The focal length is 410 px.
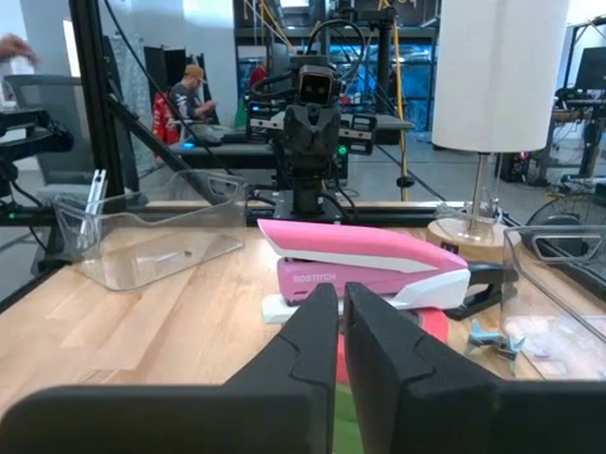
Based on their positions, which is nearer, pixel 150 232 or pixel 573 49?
pixel 150 232

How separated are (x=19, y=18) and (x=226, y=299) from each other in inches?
226.99

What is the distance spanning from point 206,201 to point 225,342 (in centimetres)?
38.6

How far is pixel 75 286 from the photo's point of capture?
54.1 cm

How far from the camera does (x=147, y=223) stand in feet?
1.75

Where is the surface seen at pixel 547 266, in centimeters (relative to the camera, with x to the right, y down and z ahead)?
(36.5, 5.9, 60.7)

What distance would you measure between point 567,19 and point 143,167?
0.72 metres

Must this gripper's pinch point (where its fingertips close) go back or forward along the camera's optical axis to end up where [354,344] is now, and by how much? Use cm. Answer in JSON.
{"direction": "back", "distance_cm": 2.0}

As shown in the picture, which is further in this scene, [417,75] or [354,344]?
[417,75]

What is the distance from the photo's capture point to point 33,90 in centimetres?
130.9

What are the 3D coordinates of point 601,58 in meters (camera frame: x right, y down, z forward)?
(3.182, -1.796, 4.326)

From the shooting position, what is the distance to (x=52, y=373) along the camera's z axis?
37.4 cm

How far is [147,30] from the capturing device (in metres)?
5.62

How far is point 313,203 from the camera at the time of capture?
29.83 inches

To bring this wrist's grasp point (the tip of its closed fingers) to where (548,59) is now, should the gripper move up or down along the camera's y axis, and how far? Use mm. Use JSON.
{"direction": "up", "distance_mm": 230}

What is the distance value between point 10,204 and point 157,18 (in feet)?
18.70

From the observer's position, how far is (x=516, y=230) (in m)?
0.65

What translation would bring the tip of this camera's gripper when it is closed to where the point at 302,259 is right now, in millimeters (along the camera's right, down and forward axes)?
(-11, 5, 197)

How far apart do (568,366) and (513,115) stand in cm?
31.1

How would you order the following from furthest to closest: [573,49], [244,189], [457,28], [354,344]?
[573,49] > [244,189] > [457,28] > [354,344]

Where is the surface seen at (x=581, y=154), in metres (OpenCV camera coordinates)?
(3.444, -0.898, 5.023)

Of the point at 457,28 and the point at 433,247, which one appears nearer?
the point at 433,247

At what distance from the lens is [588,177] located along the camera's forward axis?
4790 millimetres

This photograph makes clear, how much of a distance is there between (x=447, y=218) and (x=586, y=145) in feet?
16.71

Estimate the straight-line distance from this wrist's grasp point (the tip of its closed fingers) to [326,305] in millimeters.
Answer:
23

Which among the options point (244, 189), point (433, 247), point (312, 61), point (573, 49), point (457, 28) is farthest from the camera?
point (573, 49)

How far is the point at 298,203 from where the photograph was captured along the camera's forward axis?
0.76 meters
